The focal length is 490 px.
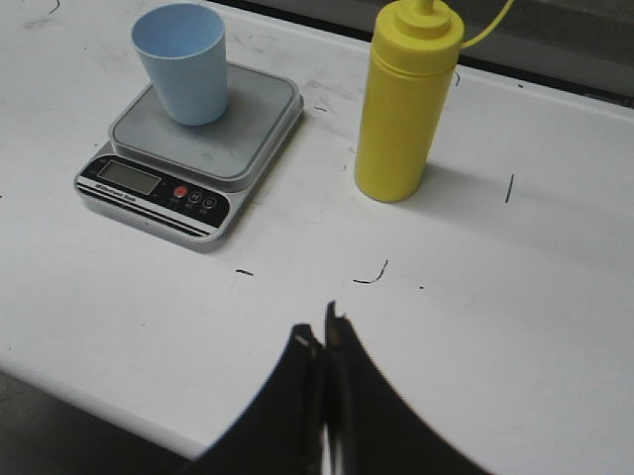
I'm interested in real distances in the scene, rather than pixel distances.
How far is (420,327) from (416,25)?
22.1cm

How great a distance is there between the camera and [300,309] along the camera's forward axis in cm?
39.1

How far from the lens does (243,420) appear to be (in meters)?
0.075

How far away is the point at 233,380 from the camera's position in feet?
1.170

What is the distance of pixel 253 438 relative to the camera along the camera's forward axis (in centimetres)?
6.9

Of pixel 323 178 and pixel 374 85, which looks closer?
pixel 374 85

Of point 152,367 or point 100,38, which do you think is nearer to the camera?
point 152,367

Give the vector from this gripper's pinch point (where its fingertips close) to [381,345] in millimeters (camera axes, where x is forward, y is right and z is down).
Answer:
(259, 49, 60)

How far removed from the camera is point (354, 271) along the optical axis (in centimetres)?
41.2

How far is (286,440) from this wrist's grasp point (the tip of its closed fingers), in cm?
4.9

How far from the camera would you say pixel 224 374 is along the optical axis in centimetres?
35.9

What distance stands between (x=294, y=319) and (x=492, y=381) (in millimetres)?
154

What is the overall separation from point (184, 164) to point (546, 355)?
331 mm

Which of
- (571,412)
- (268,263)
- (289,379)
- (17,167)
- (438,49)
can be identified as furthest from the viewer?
(17,167)

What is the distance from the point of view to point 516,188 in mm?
469

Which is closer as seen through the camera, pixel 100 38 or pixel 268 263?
pixel 268 263

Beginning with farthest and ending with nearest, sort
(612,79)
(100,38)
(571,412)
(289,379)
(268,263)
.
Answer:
(100,38) → (612,79) → (268,263) → (571,412) → (289,379)

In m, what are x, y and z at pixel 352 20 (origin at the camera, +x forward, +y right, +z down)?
(0.592, 0.046, -0.249)

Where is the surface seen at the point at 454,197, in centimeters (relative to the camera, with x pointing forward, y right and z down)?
(46.1, 13.2, -2.7)

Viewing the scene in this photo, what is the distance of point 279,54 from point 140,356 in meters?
0.379

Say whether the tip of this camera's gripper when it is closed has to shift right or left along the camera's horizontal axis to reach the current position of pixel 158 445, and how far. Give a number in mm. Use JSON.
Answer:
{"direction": "left", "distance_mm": 109}

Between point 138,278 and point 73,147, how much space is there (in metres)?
0.172

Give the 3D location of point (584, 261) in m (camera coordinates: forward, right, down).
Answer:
(0.423, 0.233, 0.031)

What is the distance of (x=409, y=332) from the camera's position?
1.253 ft

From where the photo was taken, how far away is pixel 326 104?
1.744 ft

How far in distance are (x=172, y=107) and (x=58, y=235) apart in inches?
5.83

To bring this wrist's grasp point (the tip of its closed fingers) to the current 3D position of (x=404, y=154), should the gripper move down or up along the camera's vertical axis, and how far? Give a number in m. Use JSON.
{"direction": "up", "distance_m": 0.091}
